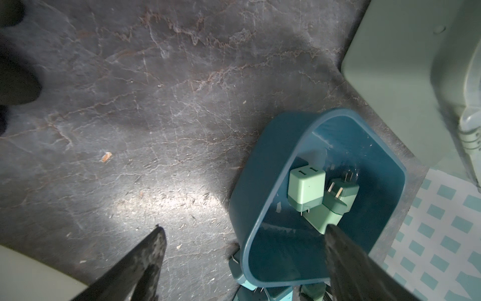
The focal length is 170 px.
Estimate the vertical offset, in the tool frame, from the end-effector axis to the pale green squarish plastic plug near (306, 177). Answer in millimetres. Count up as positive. -31
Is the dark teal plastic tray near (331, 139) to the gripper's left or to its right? right
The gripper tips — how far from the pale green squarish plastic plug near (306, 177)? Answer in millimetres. 129
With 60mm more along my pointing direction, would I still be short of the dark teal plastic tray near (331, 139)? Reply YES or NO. YES
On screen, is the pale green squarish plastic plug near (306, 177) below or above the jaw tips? above
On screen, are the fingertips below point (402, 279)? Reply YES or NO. NO
